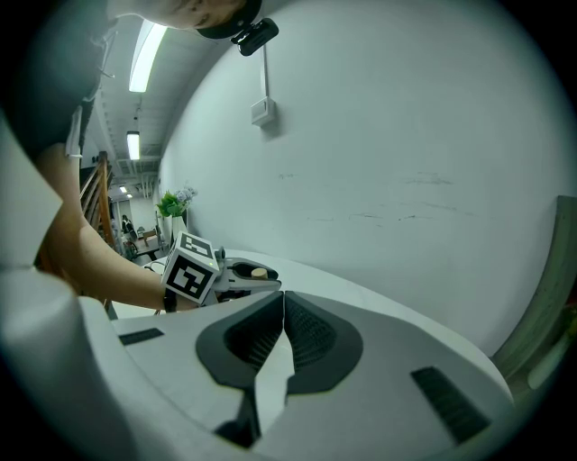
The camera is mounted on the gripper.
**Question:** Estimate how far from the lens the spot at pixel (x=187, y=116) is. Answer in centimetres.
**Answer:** about 92.8 centimetres

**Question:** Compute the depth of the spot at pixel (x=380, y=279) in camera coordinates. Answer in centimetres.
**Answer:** about 31.6 centimetres

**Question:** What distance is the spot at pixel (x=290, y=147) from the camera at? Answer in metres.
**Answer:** about 0.398 metres

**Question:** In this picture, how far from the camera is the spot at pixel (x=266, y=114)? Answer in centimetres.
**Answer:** about 37.6 centimetres

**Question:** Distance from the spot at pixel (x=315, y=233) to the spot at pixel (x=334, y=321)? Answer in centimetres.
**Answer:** about 35.7 centimetres

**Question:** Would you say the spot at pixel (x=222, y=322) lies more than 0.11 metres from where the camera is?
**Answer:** no

